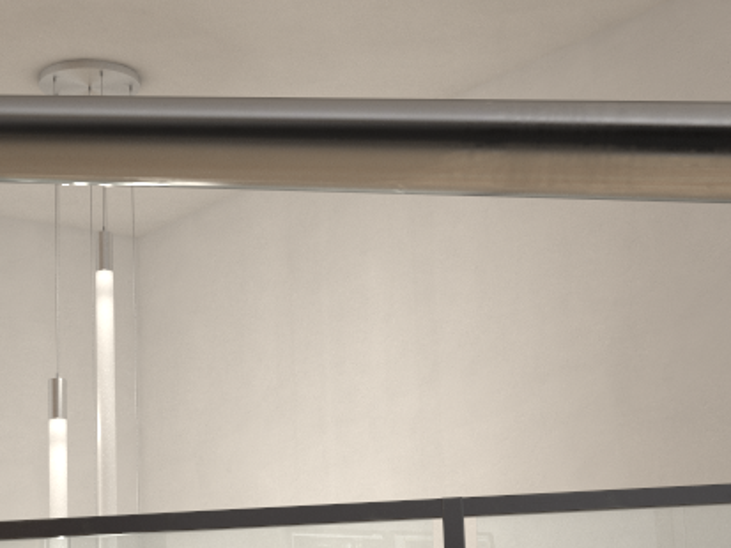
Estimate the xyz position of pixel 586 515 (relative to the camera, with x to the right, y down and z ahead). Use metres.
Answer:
(0.57, 0.62, 3.97)

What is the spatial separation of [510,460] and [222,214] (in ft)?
7.28

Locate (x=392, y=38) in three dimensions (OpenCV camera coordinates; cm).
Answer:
(9, -80, 546)

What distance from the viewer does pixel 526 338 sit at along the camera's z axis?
5.57m

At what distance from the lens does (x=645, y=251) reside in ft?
17.0

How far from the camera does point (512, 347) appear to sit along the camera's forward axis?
562 cm

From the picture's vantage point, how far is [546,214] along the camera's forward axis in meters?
5.57

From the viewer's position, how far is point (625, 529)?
3.95m

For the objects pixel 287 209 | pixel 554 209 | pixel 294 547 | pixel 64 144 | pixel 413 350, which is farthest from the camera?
pixel 287 209

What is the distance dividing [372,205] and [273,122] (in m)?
6.11

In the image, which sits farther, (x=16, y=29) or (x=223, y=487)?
(x=223, y=487)

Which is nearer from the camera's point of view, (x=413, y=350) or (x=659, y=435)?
(x=659, y=435)

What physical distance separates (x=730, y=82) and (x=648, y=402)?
1.05 m

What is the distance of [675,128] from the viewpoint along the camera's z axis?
9.0 inches

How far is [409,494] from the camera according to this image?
5.95 metres

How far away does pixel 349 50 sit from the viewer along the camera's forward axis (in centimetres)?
555

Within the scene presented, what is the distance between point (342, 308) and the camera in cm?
641

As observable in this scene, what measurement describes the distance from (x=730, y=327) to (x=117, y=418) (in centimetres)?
350

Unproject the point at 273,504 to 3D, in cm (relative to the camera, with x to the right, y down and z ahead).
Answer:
(-39, 98, 662)

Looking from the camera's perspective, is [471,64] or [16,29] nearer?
[16,29]

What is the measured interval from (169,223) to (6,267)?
0.80m

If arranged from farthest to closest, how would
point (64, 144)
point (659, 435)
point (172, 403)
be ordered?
point (172, 403)
point (659, 435)
point (64, 144)

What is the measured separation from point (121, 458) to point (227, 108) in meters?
7.32
